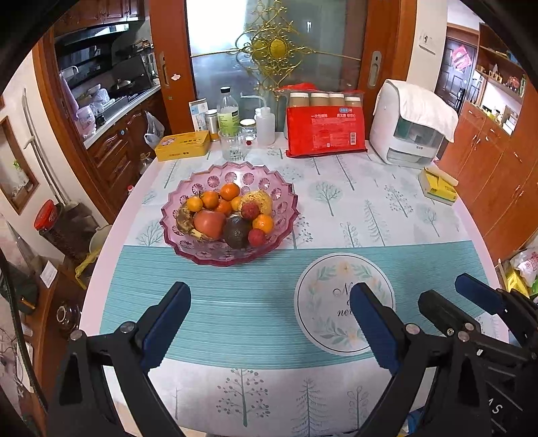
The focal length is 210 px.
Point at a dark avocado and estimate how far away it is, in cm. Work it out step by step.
Position in the image: (236, 231)
Edges: (233, 248), (240, 217)
Span in pixels = sqrt((240 - 233)**2 + (248 - 217)**2) = 32 px
Physical span ~ 5.9 cm
Distance = focal length * physical span / span in pixels = 210 * 5.9 / 32 = 38.7 cm
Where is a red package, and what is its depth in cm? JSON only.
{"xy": [316, 129], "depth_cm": 55.5}
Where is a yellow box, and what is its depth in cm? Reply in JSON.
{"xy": [189, 145], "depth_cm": 59.9}
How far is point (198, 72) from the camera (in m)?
0.561
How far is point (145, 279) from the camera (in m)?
0.368
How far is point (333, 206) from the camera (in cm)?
49.1
